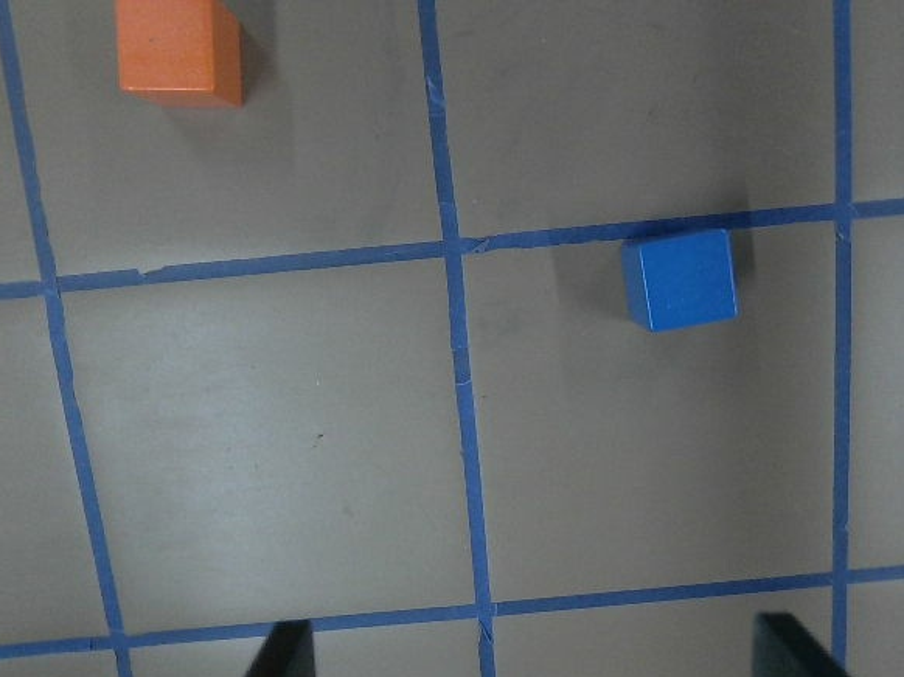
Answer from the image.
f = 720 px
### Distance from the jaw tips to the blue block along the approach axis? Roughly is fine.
Something like 0.24 m.

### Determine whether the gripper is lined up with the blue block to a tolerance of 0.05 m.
Nope

